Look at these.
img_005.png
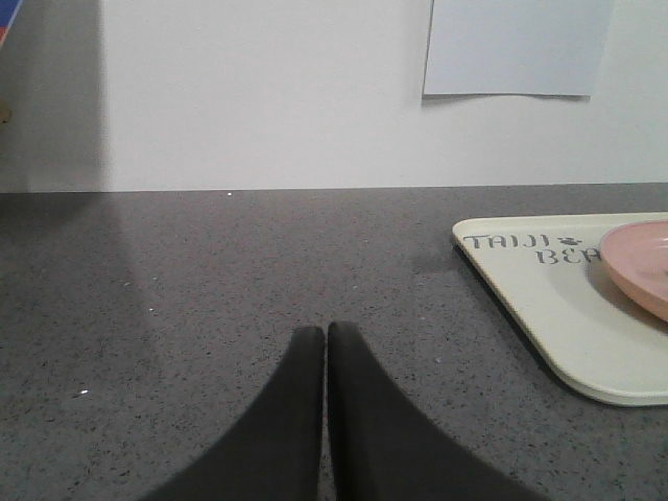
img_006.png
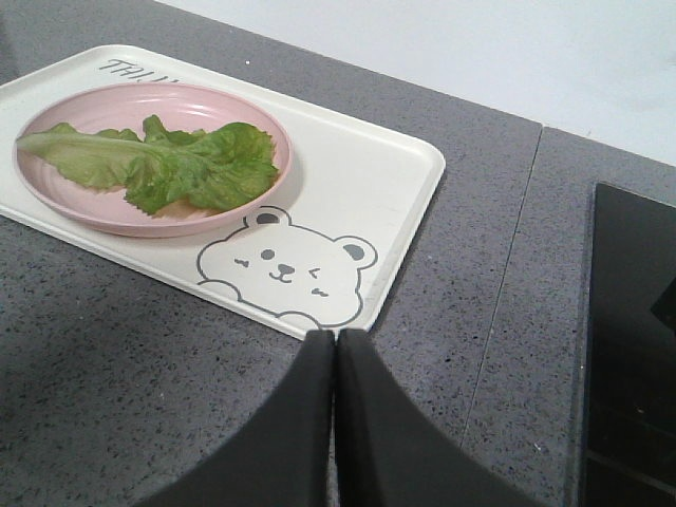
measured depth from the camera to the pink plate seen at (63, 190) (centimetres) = 37.0
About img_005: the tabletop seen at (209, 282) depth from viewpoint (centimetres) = 41.9
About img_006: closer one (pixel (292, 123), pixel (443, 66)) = pixel (292, 123)
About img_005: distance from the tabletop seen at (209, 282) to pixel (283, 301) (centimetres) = 7.0
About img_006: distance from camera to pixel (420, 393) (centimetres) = 29.9
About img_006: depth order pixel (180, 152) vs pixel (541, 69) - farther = pixel (541, 69)
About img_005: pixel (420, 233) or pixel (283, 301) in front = pixel (283, 301)
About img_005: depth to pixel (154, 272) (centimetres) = 43.7
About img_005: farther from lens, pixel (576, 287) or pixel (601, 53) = pixel (601, 53)
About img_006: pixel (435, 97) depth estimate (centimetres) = 61.6
